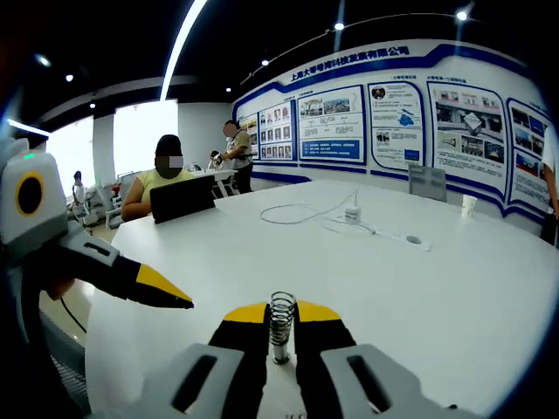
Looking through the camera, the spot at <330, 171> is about 253.1 cm away.
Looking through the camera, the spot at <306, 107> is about 250.1 cm away.
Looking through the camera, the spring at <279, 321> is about 9.9 cm away.
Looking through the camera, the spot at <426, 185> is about 131.4 cm away.
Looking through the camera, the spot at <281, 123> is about 301.9 cm away.
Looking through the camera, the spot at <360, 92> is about 176.3 cm away.
